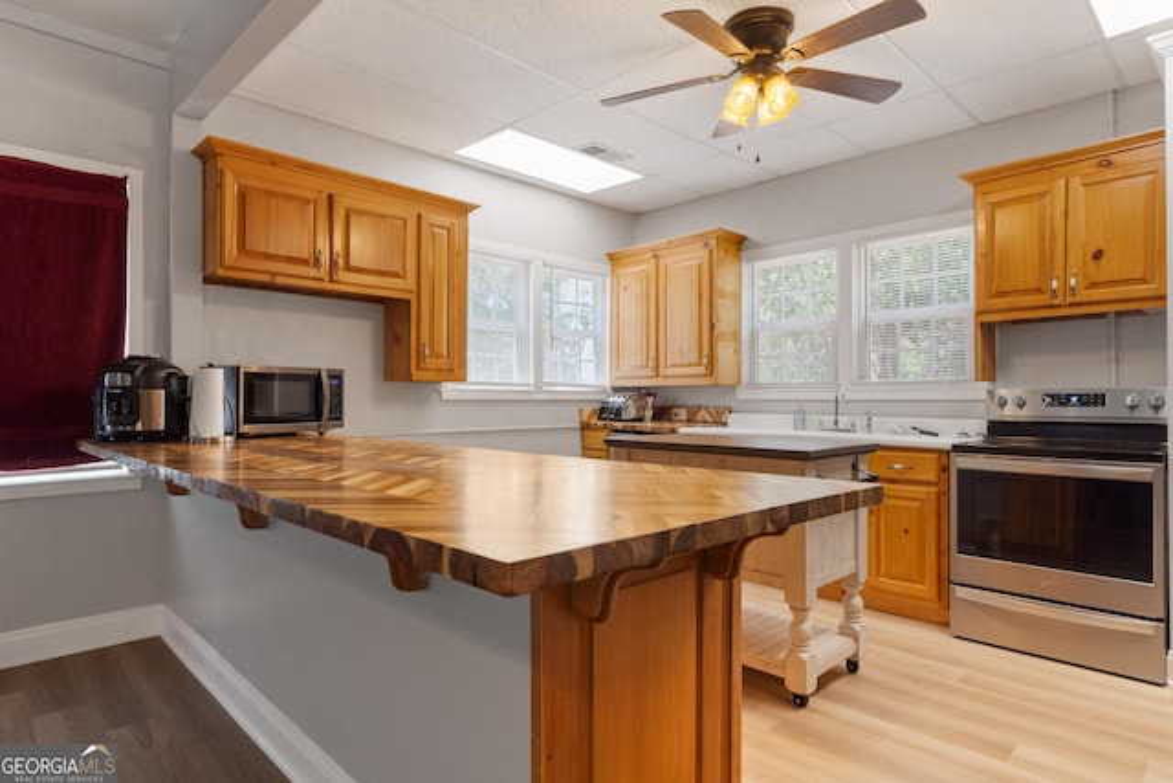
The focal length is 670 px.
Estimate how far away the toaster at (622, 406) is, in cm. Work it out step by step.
Edge pixels: (599, 406), (647, 406)
Real span ≈ 37.0 cm
Apparent span = 647 − 599 = 48 px
Depth = focal length × real span / apparent span = 670 × 37.0 / 48 = 516.5 cm
